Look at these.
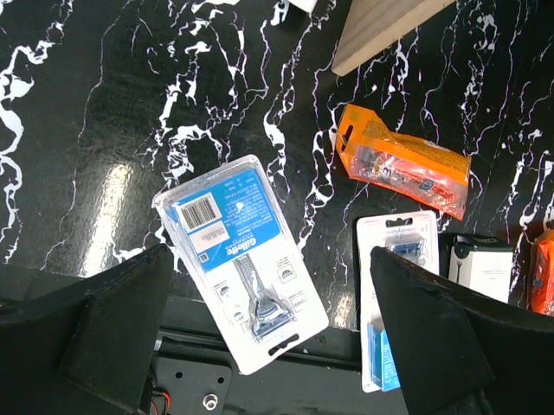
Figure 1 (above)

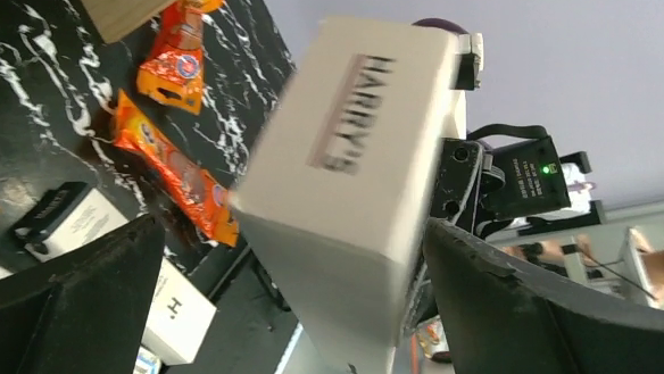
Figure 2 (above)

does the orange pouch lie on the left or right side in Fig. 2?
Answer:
left
